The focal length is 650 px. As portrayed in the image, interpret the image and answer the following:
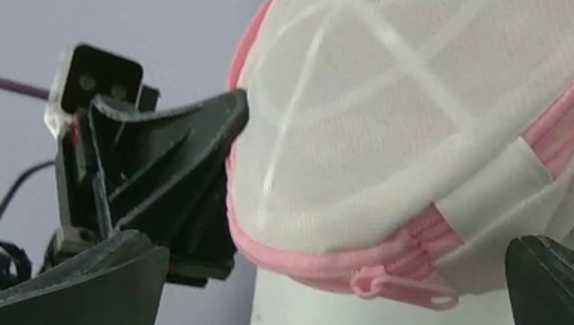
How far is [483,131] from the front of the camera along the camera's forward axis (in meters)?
0.14

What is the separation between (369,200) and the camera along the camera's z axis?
15.9 cm

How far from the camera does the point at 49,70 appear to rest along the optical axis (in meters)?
0.75

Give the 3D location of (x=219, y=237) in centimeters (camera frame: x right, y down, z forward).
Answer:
(-2.8, 3.3, 28.5)

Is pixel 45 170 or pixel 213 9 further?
pixel 213 9

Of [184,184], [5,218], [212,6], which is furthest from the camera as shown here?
[212,6]

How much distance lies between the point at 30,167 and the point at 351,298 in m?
0.42

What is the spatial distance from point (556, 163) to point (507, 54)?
28 millimetres

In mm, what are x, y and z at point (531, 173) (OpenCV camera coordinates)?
(56, 3, 143)

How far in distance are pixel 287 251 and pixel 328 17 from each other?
7.1 cm

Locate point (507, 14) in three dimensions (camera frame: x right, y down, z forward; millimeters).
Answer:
(54, -37, 155)

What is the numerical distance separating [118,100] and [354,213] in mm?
214

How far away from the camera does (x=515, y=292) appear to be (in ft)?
0.46

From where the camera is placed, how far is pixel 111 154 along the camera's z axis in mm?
312

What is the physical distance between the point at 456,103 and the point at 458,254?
0.04 metres

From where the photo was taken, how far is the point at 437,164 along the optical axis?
0.15 meters

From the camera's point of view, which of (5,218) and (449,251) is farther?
(5,218)

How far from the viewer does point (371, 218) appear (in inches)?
6.24

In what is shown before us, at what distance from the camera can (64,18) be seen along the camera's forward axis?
76.2cm

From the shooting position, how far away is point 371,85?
170 mm

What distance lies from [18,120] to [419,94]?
665mm

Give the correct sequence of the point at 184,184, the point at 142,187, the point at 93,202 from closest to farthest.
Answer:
the point at 184,184
the point at 142,187
the point at 93,202
